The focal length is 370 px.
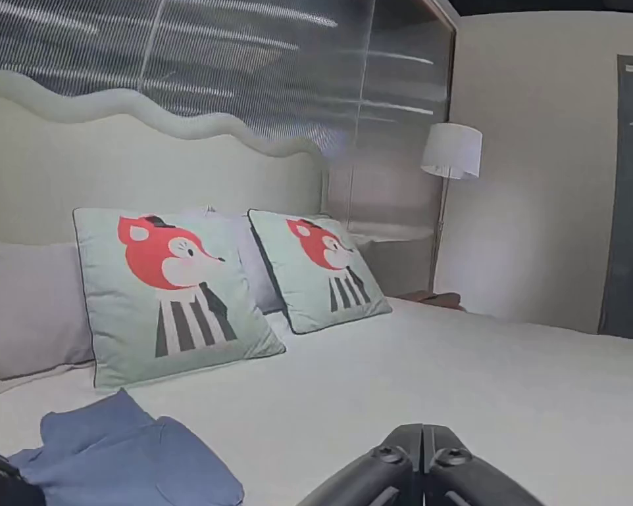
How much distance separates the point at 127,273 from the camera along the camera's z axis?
708mm

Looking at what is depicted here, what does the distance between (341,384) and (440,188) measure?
99.68 inches

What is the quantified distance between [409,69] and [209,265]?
2172 millimetres

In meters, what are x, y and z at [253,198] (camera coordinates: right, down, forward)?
(-0.244, -0.206, 1.430)

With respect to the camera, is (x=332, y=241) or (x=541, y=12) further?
(x=541, y=12)

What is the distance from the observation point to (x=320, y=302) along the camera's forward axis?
105.6 centimetres

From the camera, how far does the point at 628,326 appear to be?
77.38 inches

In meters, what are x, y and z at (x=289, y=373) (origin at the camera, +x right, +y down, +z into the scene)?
(-0.063, 0.238, 0.735)

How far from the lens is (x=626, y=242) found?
1975 millimetres

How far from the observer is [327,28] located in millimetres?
1712

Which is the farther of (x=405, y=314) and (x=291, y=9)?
(x=291, y=9)

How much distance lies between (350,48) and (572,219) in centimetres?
192.1

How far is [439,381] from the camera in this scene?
2.252 feet

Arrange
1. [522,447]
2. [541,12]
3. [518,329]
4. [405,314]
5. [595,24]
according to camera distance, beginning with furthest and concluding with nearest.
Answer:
[541,12]
[595,24]
[405,314]
[518,329]
[522,447]

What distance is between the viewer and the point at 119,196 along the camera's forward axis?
104.0 centimetres

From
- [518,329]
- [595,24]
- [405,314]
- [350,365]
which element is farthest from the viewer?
[595,24]

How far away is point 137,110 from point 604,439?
4.623 ft

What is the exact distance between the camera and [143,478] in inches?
14.40

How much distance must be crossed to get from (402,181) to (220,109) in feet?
4.785

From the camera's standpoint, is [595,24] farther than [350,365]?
Yes

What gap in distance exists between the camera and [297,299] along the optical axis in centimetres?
103.8

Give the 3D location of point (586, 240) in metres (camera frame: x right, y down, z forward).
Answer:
(1.891, -0.110, 2.164)

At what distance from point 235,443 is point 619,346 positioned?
1.056 metres
